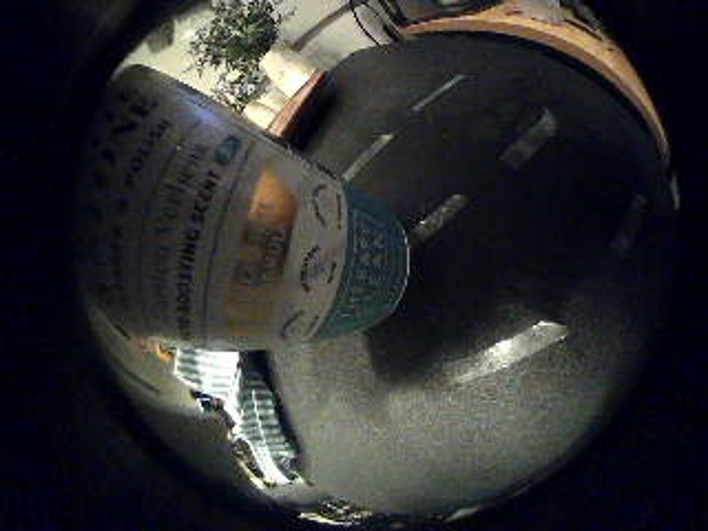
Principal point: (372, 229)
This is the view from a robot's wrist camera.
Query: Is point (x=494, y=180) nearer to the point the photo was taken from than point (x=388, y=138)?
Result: Yep.
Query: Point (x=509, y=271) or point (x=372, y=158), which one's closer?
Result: The nearer one is point (x=509, y=271).
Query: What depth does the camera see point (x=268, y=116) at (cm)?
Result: 33.7 centimeters or so.
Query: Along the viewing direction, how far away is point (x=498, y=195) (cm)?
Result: It's roughly 6.1 centimeters from the lens.
